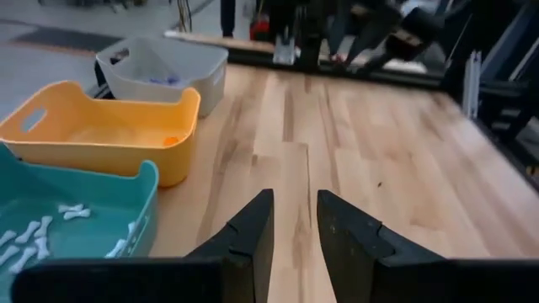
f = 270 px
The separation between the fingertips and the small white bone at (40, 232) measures 30.8 centimetres.
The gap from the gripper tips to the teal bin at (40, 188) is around 33.5 centimetres.
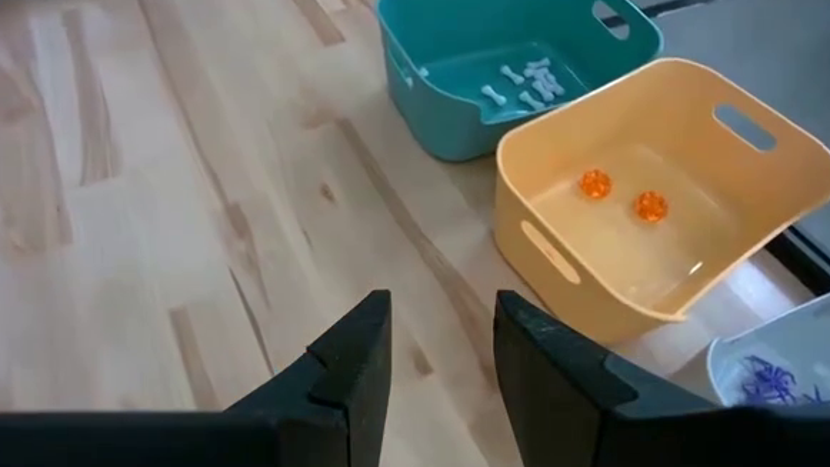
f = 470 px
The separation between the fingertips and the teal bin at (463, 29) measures 38.3 centimetres.
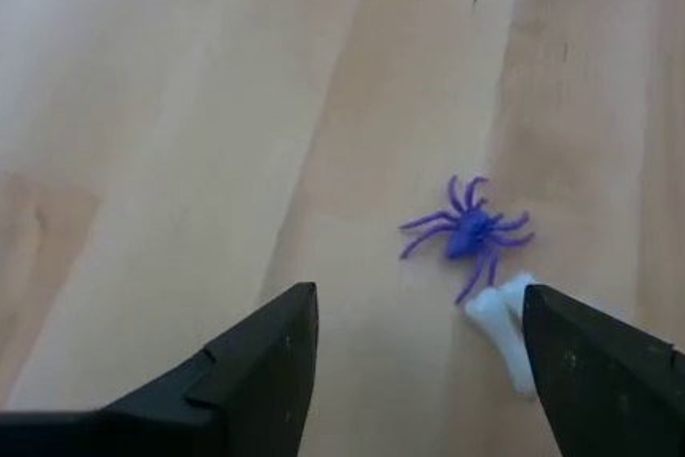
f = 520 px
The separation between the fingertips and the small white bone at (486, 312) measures 2.1 centimetres.
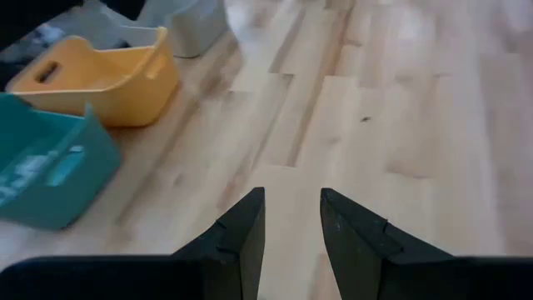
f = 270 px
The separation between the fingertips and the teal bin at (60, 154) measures 26.3 centimetres.
